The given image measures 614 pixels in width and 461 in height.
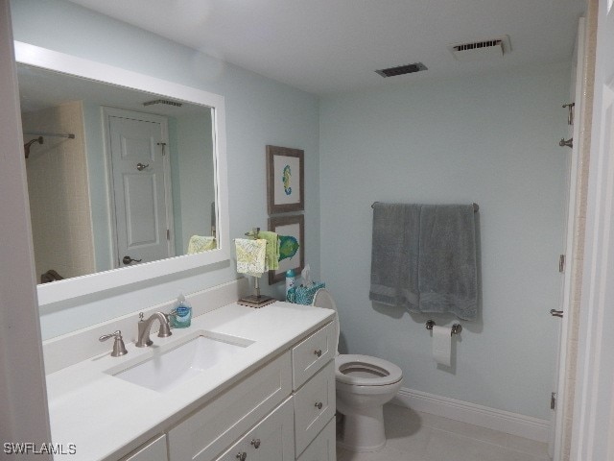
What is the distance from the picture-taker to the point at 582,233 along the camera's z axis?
1.24 metres

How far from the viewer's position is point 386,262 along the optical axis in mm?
2654

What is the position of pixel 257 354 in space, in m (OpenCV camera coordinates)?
(-0.18, 0.44, 1.44)

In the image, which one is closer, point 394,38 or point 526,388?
point 394,38

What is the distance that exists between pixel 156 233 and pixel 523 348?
216 centimetres

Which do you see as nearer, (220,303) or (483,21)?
(483,21)

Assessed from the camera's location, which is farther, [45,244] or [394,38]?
[394,38]

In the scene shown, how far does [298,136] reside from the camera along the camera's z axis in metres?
2.65

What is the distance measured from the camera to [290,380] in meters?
1.62

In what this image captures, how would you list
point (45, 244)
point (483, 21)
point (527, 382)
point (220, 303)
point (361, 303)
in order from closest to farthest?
point (45, 244) → point (483, 21) → point (220, 303) → point (527, 382) → point (361, 303)

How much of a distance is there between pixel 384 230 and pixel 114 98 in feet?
5.68

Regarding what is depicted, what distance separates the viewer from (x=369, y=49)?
1.91 m

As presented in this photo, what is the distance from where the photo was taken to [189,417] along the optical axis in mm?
1144

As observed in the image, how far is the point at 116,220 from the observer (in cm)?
159

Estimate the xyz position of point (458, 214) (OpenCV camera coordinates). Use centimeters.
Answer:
(91, -9, 241)

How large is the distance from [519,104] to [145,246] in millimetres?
2115

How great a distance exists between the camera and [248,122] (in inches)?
86.4

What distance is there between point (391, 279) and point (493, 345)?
0.72m

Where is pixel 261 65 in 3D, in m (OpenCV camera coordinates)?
(-0.24, -0.87, 2.12)

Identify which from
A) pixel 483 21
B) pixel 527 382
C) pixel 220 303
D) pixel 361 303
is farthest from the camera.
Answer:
pixel 361 303

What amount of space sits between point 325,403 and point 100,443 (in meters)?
1.18

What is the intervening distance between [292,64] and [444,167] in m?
1.12

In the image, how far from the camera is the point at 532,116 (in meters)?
2.24
